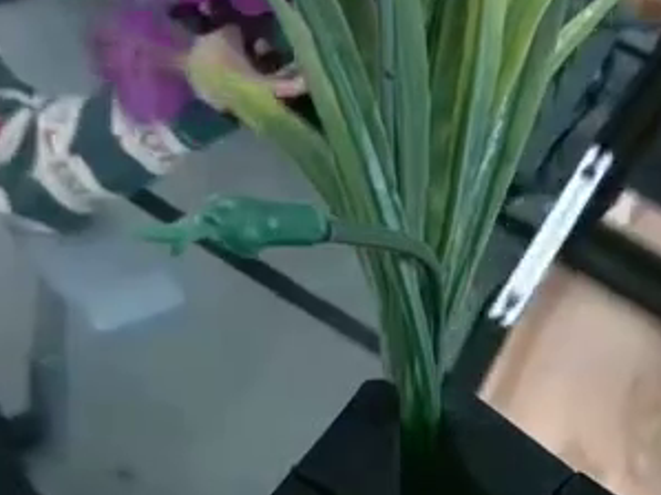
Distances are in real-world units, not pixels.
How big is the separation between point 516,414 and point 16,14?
2.34 m

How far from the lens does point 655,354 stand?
0.56 metres

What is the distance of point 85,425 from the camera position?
1.40 metres

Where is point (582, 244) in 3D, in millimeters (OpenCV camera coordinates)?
(225, -3, 631)

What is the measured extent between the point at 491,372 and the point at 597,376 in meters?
0.09

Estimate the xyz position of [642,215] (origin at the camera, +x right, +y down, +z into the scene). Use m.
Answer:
(0.307, -0.032, 0.694)

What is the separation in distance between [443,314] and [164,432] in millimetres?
1425

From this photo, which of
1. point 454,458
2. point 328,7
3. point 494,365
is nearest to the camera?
point 454,458

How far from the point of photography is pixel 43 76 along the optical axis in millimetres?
2129

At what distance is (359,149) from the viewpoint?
10.4cm

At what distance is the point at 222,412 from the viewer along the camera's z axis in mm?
1505

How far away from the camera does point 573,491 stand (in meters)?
0.07

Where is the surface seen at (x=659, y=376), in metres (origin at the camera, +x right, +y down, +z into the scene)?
(0.259, 0.101, 0.545)

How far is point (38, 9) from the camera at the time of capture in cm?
240.1

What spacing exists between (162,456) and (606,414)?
1.08 metres

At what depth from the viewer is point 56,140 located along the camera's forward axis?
496 mm

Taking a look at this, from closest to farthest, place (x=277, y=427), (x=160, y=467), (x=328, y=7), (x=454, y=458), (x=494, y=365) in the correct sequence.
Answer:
(x=454, y=458)
(x=328, y=7)
(x=494, y=365)
(x=160, y=467)
(x=277, y=427)

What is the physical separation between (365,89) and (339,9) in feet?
0.04

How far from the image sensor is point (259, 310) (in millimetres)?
1750

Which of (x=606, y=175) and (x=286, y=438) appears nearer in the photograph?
(x=606, y=175)

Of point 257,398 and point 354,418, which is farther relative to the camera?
point 257,398

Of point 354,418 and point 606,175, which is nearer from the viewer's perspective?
point 354,418
